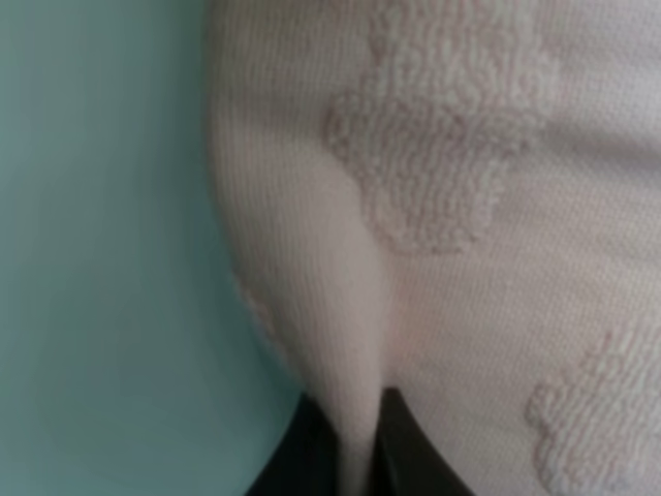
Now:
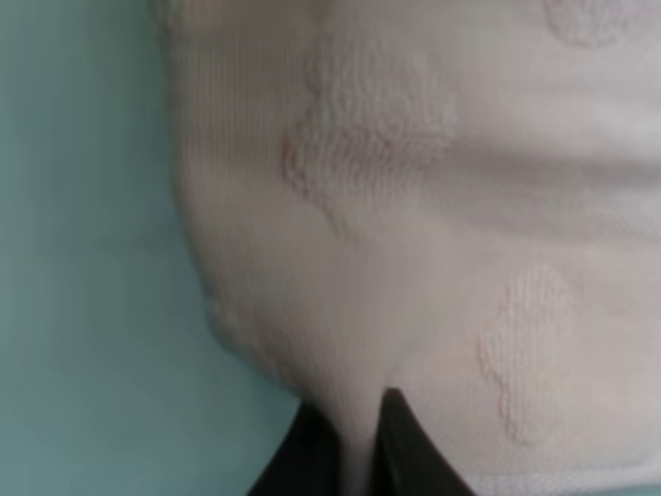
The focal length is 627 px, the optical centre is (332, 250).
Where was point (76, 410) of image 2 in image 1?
[89, 449]
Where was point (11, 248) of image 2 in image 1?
[18, 246]
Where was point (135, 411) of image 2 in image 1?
[160, 458]
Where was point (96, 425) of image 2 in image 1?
[111, 468]
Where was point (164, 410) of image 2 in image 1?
[195, 460]
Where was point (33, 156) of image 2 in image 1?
[50, 131]
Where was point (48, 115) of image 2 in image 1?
[71, 78]
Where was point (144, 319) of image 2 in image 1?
[178, 349]
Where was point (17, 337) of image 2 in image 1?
[20, 355]
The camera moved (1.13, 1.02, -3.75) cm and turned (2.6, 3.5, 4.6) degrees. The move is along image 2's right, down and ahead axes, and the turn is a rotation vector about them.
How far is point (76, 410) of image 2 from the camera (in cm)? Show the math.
Match in image 1: (89, 449)
Lens distortion: small
With the camera's turn undone = (89, 449) rotated by (-2.6, -3.5, -4.6) degrees = (58, 508)
Disparity in y = 508 - 410 = 98 px
Pixels from centre = 508 - 250 = 258 px
Depth = (focal length * move down - pixels from centre * move ahead) / disparity = (627 * 1.02 - 258 * (-3.75)) / 98 = (639.54 - (-967.5)) / 98 = 1607.04 / 98 = 16.4 cm
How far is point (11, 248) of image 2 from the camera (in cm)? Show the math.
Match in image 1: (18, 246)
Lens distortion: small
With the camera's turn undone = (18, 246) rotated by (-2.6, -3.5, -4.6) degrees = (-30, 302)
Disparity in y = 302 - 248 = 54 px
Pixels from centre = 302 - 250 = 52 px
Depth = (focal length * move down - pixels from centre * move ahead) / disparity = (627 * 1.02 - 52 * (-3.75)) / 54 = (639.54 - (-195)) / 54 = 834.54 / 54 = 15.5 cm
